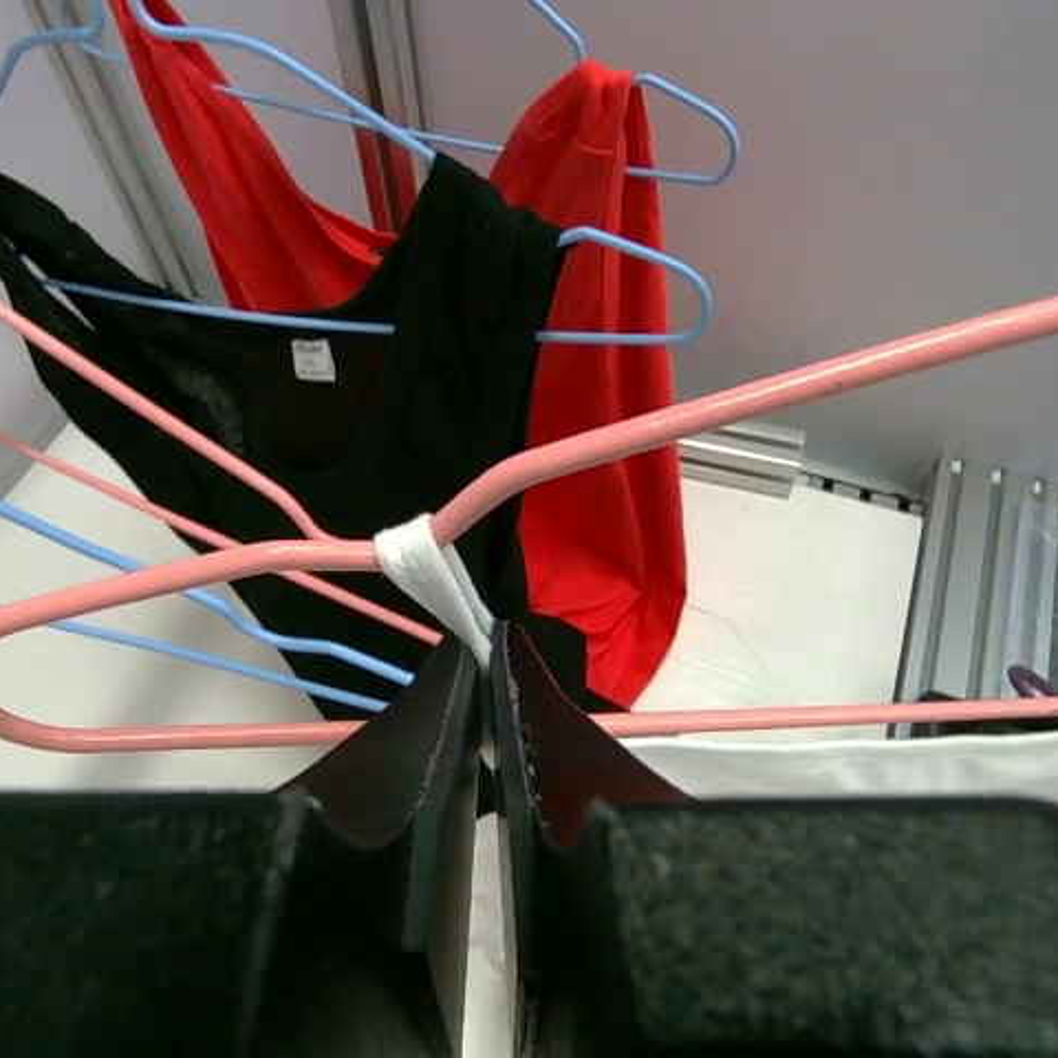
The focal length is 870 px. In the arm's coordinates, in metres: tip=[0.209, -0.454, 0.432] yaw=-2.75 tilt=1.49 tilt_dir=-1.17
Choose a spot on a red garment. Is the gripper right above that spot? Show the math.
Red garment: pixel (605, 527)
Spot straight below the gripper: (485, 642)
Offset right in the image ≈ 0.047 m
Offset up in the image ≈ 0.267 m
Image right, in the arm's axes = (cos(yaw), sin(yaw)) = (cos(-2.75), sin(-2.75)) = (-0.924, -0.382)
Image up, in the arm's axes = (-sin(yaw), cos(yaw)) = (0.382, -0.924)
Move = offset right * image right + offset up * image up = 0.047 * (-0.924, -0.382) + 0.267 * (0.382, -0.924) = (0.059, -0.265) m
Target = tip + move = (0.209, -0.454) + (0.059, -0.265) = (0.268, -0.719) m
Distance to move = sqrt(0.059^2 + (-0.265)^2) = 0.271 m
Lined up (within 0.02 m)? 0.271 >= 0.02, so no
